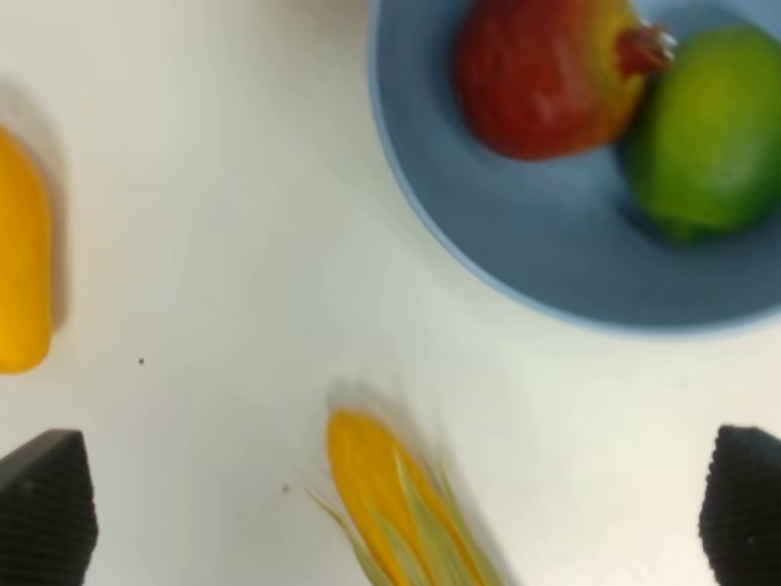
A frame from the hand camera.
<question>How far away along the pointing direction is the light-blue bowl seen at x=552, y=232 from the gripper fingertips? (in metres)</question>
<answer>about 0.194 metres</answer>
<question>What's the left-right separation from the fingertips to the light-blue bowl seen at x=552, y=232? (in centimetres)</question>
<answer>right by 7.0 centimetres</answer>
